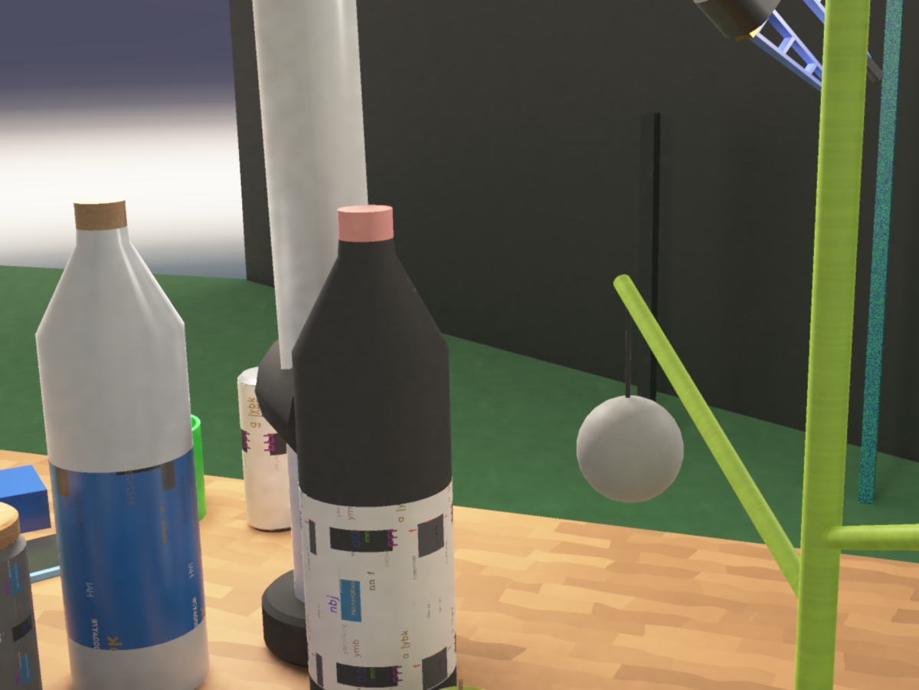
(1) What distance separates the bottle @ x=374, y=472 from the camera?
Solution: 0.668 m
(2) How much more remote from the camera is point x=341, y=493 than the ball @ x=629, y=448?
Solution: 0.134 m
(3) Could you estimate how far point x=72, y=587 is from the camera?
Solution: 0.766 m
